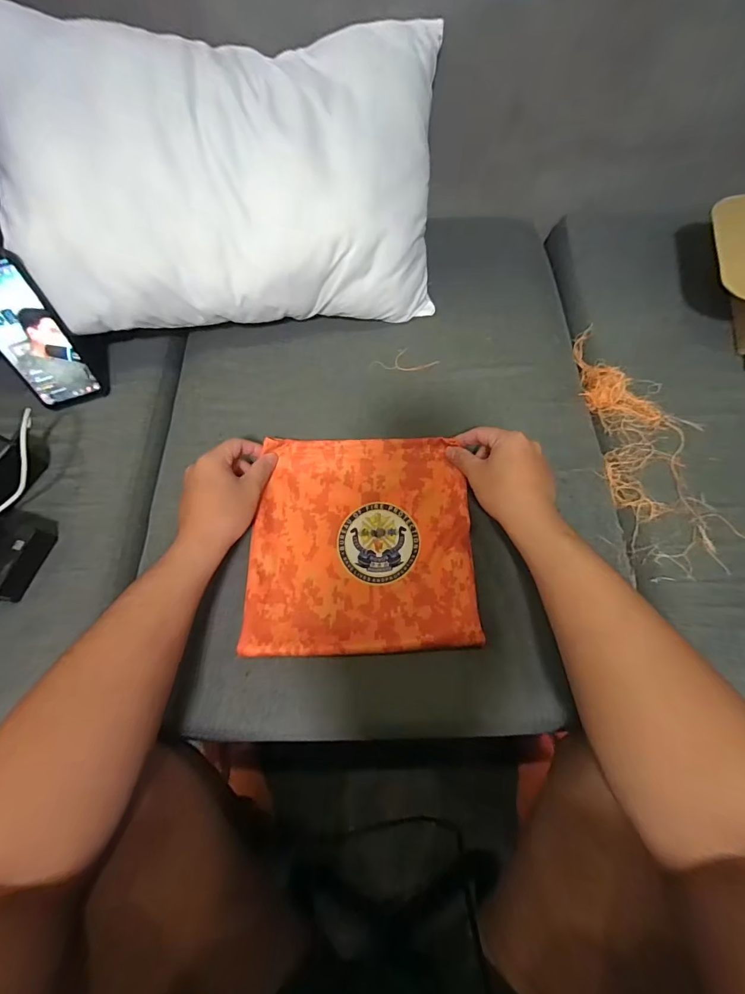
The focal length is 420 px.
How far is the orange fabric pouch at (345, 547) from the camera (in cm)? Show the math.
Edges: (248, 558), (473, 558)
Actual span ≈ 23.6 cm
Span in pixels = 473 − 248 = 225 px
Distance = focal length × actual span / span in pixels = 420 × 23.6 / 225 = 44.1 cm
